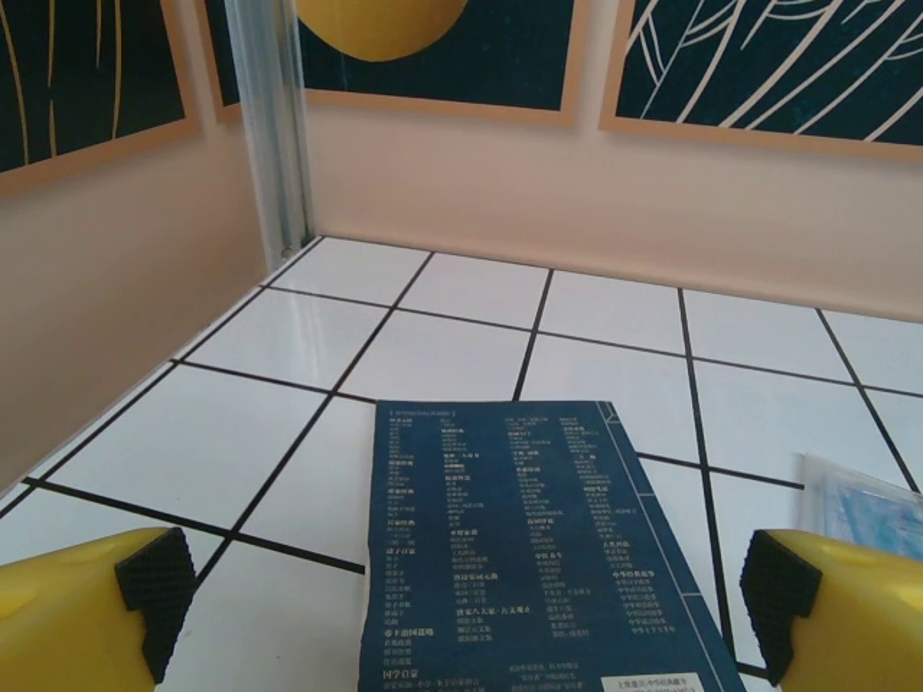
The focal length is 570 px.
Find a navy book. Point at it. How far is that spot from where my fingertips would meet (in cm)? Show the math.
Where the fingertips would meet: at (467, 557), depth ≈ 9.4 cm
Navy book: at (530, 570), depth ≈ 21.7 cm
Ahead = object depth − fingertip depth = 21.7 − 9.4 = 12.3 cm
Right of the fingertips ≈ 2.6 cm
Down from the fingertips ≈ 5.0 cm
Total distance = √(ahead² + right² + down²) = √(12.3² + 2.6² + 5.0²) = 13.5 cm
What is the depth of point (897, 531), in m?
0.252
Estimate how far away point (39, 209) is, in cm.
29.7
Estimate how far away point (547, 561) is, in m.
0.221
